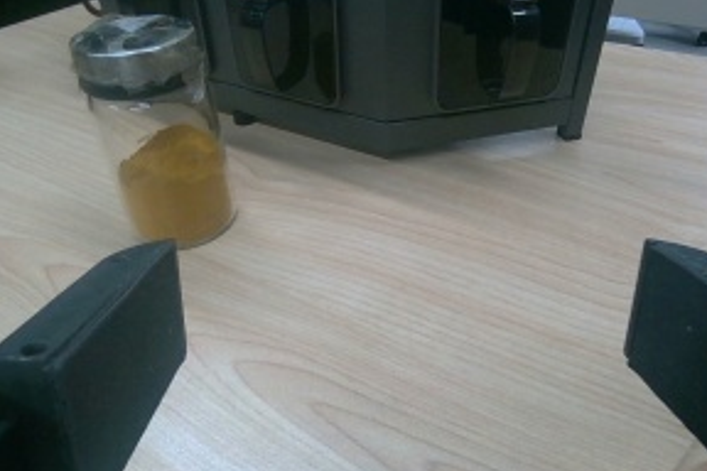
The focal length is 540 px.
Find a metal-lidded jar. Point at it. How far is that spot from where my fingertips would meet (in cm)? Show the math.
Where the fingertips would meet: at (399, 269), depth ~ 11.2 cm
Metal-lidded jar: at (138, 62), depth ~ 22.6 cm
Forward = object depth - fingertip depth = 22.6 - 11.2 = 11.4 cm
Right of the fingertips ~ -10.1 cm
Down from the fingertips ~ -8.0 cm
Total distance = sqrt(forward**2 + right**2 + down**2) = sqrt(11.4**2 + (-10.1)**2 + (-8.0)**2) = 17.2 cm
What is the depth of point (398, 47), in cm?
29.8
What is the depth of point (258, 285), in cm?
26.5
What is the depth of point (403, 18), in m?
0.289
